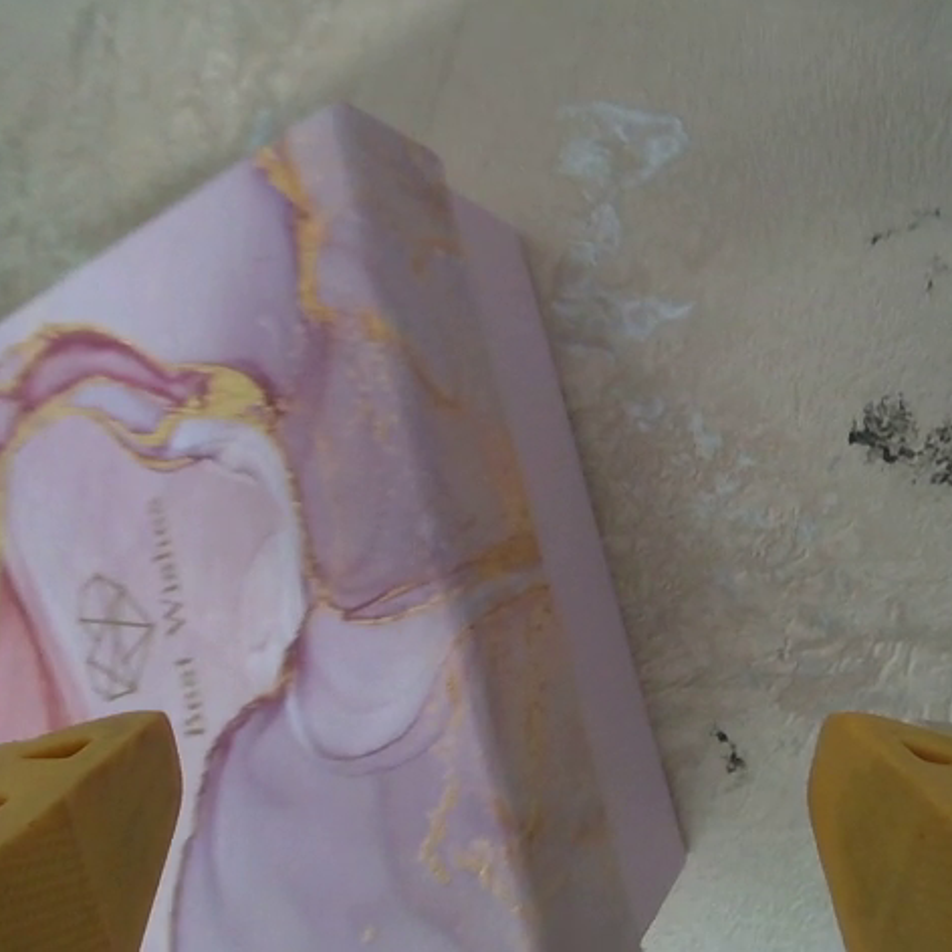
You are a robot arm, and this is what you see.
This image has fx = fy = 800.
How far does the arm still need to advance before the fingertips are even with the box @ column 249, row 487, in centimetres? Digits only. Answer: 5.1
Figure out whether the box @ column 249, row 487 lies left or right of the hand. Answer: left
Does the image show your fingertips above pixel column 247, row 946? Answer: yes
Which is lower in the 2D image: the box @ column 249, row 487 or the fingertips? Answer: the fingertips
